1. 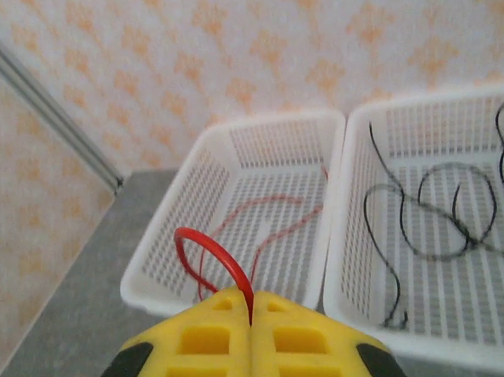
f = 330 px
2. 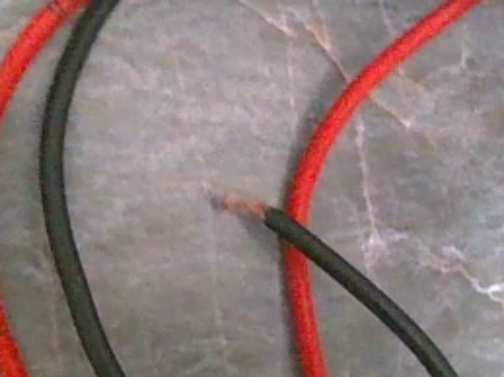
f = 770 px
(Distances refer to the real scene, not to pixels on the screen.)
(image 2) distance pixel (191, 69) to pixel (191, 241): 1in
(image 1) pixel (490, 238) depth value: 16in
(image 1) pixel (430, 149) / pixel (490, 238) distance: 6in
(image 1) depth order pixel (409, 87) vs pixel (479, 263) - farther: pixel (409, 87)
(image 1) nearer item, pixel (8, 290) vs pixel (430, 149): pixel (430, 149)
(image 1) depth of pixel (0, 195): 25in
